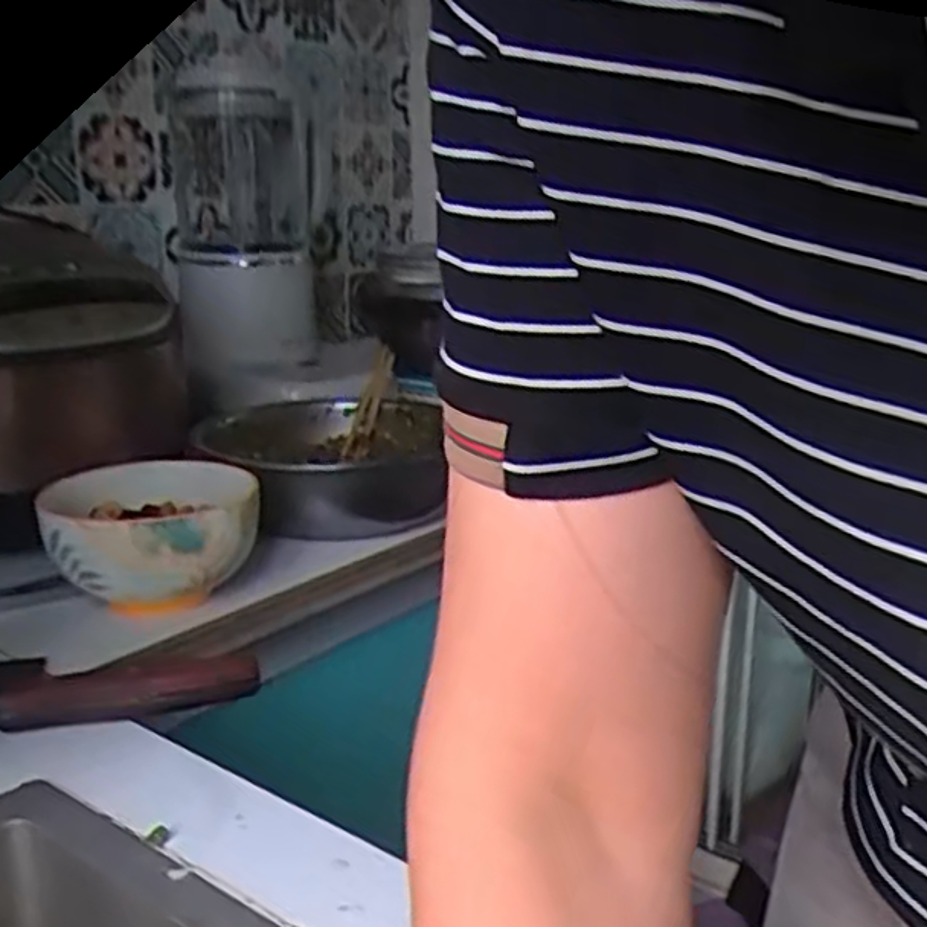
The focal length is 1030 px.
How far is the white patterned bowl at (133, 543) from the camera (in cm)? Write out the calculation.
Opposite edges: (39, 532), (260, 515)
Physical size ≈ 15.0 cm
Apparent size = √((260 − 39)² + (532 − 515)²) = 222 px
Depth = focal length × physical size / apparent size = 1030 × 15.0 / 222 = 69.6 cm
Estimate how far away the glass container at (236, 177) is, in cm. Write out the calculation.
Opposite edges: (236, 84), (236, 248)
Physical size ≈ 18.1 cm
Apparent size = 248 − 84 = 164 px
Depth = focal length × physical size / apparent size = 1030 × 18.1 / 164 = 113.7 cm
